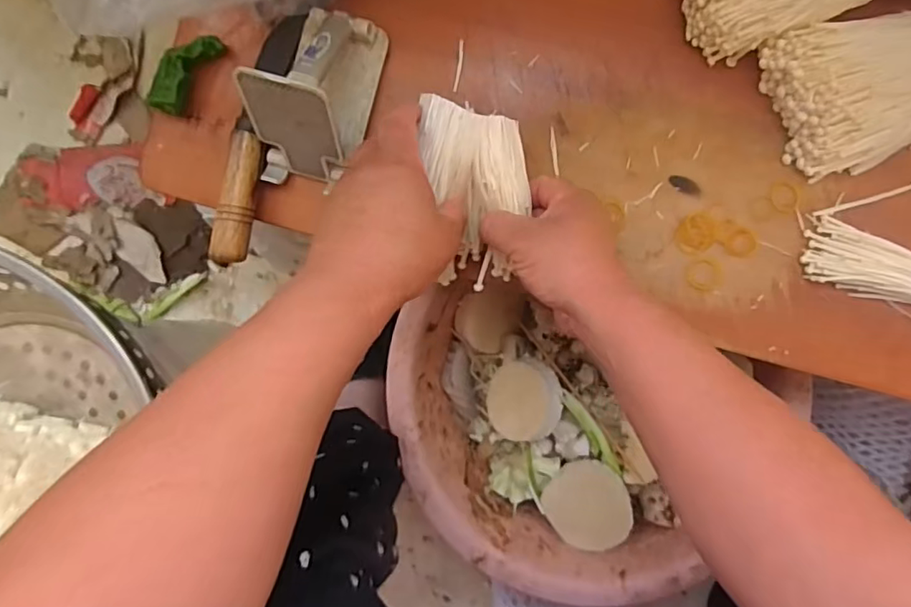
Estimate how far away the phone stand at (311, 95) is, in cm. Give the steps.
Opposite edges: (335, 11), (291, 172)
Physical size: about 11.7 cm
Size in the image = sqrt((335 - 291)^2 + (172 - 11)^2) = 167 px
Focal length: about 570 px
Distance from the camera = focal length * physical size / size in the image = 570 * 11.7 / 167 = 39.9 cm
